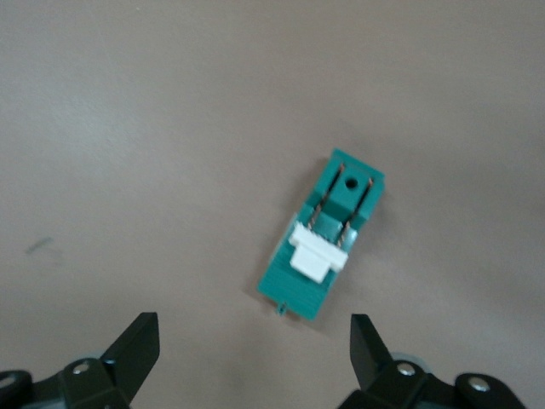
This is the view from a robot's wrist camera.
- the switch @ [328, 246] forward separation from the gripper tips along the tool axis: 0.050 meters
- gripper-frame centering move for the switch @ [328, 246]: 0.044 meters to the right, then 0.033 meters up
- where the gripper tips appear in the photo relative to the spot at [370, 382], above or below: above
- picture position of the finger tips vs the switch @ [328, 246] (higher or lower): lower
